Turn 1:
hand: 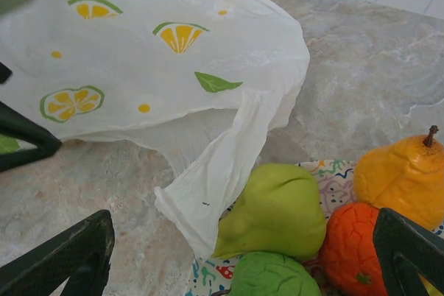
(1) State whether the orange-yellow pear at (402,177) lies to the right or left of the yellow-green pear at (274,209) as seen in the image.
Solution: Right
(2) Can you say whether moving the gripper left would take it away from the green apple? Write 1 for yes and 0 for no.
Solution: 1
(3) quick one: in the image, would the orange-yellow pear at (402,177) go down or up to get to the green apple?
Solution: Down
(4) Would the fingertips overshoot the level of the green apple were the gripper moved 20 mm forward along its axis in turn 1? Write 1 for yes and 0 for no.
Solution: 0
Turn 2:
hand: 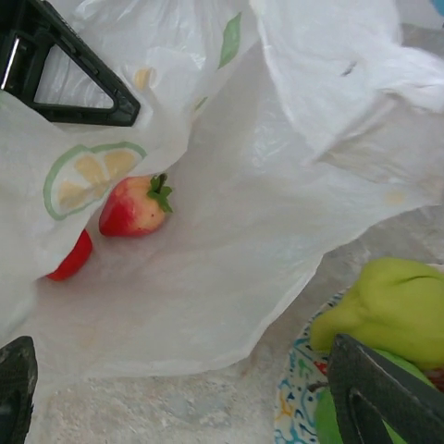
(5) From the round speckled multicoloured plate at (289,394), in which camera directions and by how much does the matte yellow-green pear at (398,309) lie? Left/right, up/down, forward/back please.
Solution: 52 mm to the right / 68 mm up / 39 mm back
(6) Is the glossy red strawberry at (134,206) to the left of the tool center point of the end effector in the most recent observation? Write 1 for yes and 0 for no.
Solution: 1
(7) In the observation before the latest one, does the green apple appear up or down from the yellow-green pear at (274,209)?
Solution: Down
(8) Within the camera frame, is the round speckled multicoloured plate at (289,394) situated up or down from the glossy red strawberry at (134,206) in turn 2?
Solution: Down
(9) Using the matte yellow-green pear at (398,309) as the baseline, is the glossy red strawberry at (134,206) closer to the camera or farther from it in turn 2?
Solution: Farther
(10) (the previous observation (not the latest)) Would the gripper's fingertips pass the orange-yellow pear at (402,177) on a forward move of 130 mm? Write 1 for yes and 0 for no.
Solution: 1
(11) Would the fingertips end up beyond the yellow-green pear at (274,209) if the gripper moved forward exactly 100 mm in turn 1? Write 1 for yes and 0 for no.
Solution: 1
